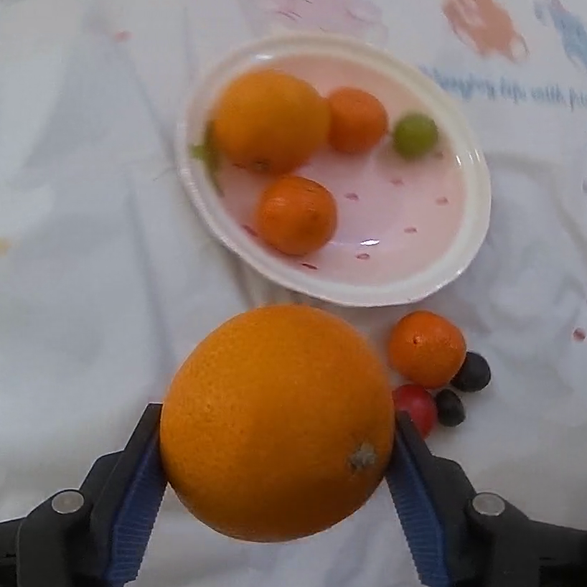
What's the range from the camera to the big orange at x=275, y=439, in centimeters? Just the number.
8.3
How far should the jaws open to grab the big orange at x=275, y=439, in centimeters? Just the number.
5.3
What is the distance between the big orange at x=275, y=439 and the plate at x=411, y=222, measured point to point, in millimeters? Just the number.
221
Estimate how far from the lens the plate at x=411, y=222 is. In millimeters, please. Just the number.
270
